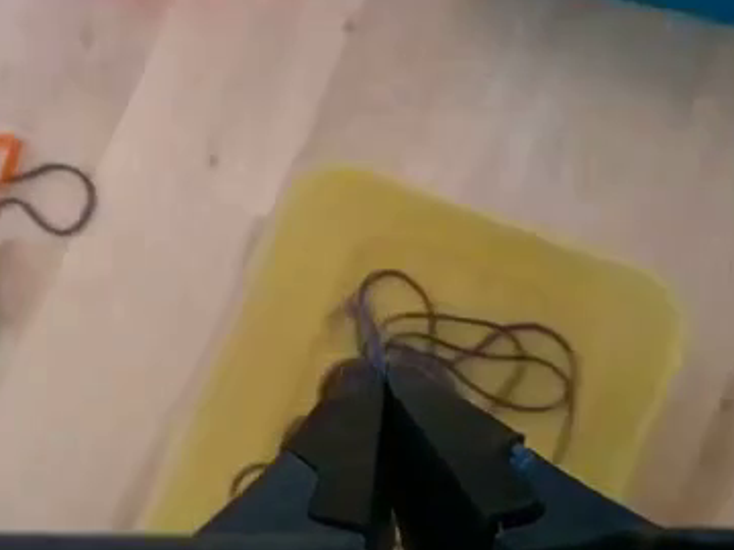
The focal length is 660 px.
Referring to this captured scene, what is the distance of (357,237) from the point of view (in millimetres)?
276

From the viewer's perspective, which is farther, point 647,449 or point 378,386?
point 647,449

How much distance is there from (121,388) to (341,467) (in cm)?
24.9

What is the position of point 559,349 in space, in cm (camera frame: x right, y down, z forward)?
(7.1, 2.8, 25.2)

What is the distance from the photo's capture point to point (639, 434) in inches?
9.52

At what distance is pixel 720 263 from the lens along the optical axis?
0.801 ft

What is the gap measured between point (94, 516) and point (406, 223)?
7.43 inches

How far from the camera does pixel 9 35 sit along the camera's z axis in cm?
33.4

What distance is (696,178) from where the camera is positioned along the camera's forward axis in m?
0.25

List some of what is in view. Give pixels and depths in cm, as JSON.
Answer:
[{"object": "yellow basket", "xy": [635, 308], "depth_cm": 24.8}]

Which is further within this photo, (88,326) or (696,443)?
(88,326)

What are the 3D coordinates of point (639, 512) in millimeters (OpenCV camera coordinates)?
(95, 84, 238)

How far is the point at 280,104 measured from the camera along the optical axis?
0.960ft

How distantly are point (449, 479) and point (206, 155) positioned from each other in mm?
256

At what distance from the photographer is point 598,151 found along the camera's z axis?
10.21 inches

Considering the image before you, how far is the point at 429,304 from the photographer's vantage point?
26.5 centimetres

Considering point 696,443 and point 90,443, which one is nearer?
point 696,443

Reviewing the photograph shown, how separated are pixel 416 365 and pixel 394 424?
17.7cm
